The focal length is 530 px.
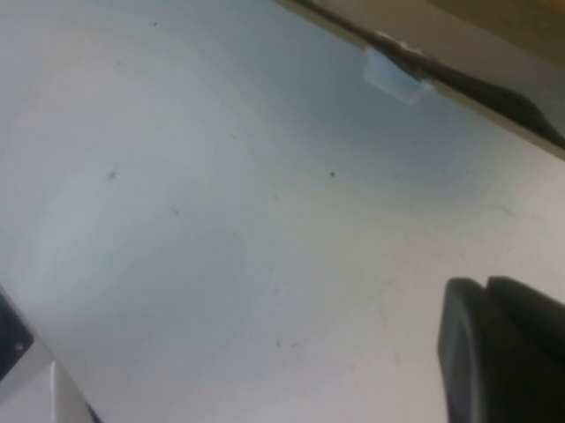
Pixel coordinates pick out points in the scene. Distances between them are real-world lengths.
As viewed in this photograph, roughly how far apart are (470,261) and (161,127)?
0.281 meters

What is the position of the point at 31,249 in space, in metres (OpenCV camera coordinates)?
(-0.213, 0.023, 0.471)

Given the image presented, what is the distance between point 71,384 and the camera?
0.408 metres

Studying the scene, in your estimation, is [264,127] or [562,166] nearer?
[562,166]

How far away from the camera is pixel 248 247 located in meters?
0.403

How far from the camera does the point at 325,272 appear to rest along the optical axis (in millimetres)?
376

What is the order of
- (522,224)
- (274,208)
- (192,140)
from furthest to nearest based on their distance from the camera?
(192,140), (274,208), (522,224)

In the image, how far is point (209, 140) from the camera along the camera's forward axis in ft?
1.479

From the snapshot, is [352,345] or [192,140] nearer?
[352,345]

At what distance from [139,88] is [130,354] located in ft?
0.806

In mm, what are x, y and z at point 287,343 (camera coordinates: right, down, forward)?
(9, 83, 367)

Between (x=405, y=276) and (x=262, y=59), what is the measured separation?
228 millimetres

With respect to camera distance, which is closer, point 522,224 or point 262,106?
point 522,224

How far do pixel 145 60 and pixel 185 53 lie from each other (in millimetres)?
44

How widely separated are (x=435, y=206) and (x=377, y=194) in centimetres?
4.1

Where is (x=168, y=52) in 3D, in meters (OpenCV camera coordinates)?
(-0.100, -0.161, 0.503)

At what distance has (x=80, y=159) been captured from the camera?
49.1cm

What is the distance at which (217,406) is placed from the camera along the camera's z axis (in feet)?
1.203

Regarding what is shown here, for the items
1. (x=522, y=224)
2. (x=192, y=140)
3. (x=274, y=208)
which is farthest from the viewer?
(x=192, y=140)

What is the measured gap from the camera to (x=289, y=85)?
1.455ft

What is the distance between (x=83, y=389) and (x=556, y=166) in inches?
14.56

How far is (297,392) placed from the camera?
0.353m

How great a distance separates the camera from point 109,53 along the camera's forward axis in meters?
0.528
